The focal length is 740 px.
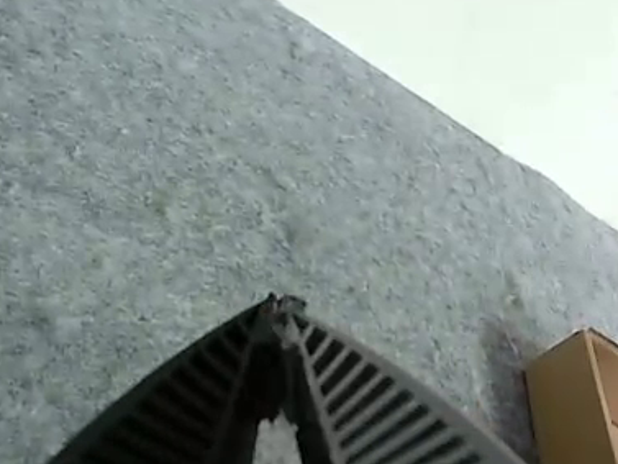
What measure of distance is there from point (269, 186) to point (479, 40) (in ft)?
0.710

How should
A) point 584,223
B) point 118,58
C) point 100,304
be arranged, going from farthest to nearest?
point 584,223
point 118,58
point 100,304

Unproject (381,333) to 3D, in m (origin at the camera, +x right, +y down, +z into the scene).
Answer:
(0.031, 0.044, 0.320)

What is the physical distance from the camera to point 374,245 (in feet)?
1.172

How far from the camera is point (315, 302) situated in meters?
0.304

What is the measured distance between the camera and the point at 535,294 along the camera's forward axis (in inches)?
17.14

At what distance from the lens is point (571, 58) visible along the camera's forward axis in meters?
0.484

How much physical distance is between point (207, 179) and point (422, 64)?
9.04 inches

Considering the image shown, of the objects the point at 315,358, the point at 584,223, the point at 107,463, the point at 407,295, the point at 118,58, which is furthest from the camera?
the point at 584,223

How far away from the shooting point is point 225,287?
276 millimetres

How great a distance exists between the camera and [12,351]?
0.209 meters

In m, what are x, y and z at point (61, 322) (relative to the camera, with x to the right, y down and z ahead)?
(-0.074, 0.027, 0.224)

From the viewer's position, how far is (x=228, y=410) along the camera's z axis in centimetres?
10.5

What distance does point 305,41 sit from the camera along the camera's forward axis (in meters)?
0.436

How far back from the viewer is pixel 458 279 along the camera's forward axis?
1.274ft

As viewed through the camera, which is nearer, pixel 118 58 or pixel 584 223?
pixel 118 58

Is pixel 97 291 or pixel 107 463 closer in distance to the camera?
pixel 107 463

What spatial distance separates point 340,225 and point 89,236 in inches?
5.22

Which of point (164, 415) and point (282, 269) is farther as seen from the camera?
point (282, 269)

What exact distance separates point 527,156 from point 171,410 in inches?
19.09

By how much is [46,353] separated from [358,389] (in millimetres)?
136

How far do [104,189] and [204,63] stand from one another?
11.3cm

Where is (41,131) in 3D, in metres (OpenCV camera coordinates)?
(-0.094, -0.035, 0.263)
